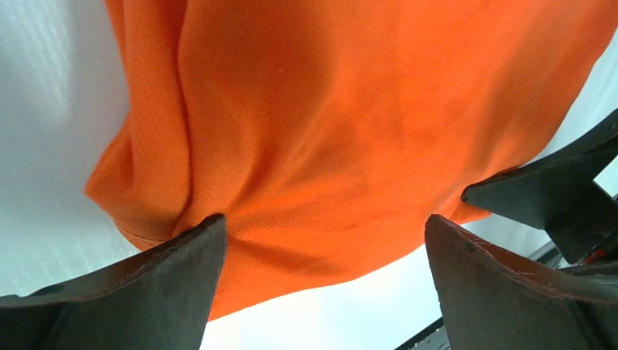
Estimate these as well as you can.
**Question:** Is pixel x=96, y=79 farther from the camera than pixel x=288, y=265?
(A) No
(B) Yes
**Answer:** (A)

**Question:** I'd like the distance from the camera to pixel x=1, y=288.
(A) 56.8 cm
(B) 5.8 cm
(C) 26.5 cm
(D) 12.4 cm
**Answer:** (D)

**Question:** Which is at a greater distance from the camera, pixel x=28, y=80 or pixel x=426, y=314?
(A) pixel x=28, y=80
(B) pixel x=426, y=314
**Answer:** (B)

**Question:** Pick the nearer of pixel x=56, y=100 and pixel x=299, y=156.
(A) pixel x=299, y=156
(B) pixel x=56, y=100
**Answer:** (B)

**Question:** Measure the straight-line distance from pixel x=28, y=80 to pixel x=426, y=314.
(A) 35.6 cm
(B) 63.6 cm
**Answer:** (A)

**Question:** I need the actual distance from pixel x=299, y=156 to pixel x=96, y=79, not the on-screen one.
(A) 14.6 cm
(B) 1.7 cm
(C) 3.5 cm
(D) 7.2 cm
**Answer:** (D)

